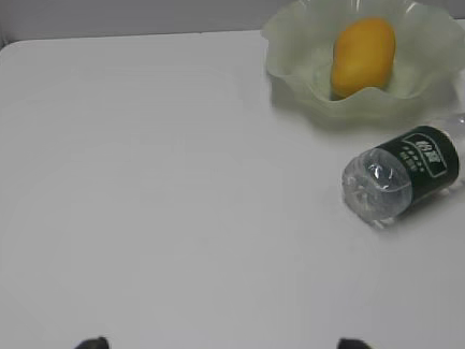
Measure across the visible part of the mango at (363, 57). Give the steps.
True size ≈ 5.8 cm
Edge pixels: (334, 54), (392, 61)
Apparent size = √((392 - 334)² + (61 - 54)²) = 58 px
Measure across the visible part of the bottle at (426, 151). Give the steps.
True size ≈ 5.4 cm
Edge pixels: (415, 128), (444, 187)
Apparent size = √((444 - 415)² + (187 - 128)²) = 66 px
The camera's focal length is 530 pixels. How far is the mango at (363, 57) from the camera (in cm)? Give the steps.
Depth = focal length · true size / apparent size = 530 · 5.8 / 58 = 53.0 cm
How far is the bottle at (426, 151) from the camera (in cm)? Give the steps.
Depth = focal length · true size / apparent size = 530 · 5.4 / 66 = 43.4 cm
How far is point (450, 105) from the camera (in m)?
0.553
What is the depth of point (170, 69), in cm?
63.1
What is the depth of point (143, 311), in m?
0.403
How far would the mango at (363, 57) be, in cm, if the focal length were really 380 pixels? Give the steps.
Depth = focal length · true size / apparent size = 380 · 5.8 / 58 = 38.0 cm
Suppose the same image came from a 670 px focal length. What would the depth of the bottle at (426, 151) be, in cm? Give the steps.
Depth = focal length · true size / apparent size = 670 · 5.4 / 66 = 54.8 cm
